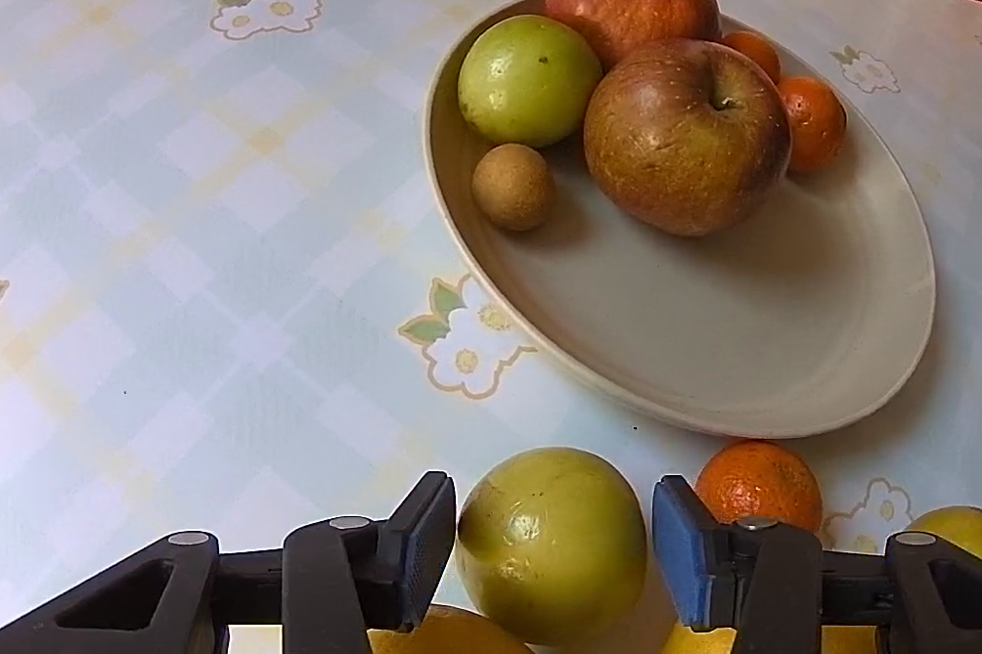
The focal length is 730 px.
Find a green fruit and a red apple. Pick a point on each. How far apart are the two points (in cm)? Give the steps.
Green fruit: at (528, 77), depth ≈ 22.1 cm
Red apple: at (687, 139), depth ≈ 20.2 cm
Difference in the image plane ≈ 5.2 cm
Depth difference = 22.1 − 20.2 = 1.9 cm
Total distance = √(difference in the image plane² + depth difference²) = √(5.2² + 1.9²) = 5.5 cm
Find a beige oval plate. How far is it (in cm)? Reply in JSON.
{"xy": [784, 324], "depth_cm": 25.1}
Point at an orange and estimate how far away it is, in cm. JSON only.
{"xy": [751, 478], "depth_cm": 18.9}
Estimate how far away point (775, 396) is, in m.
0.232
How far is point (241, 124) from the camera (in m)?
0.233
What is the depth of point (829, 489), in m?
0.228
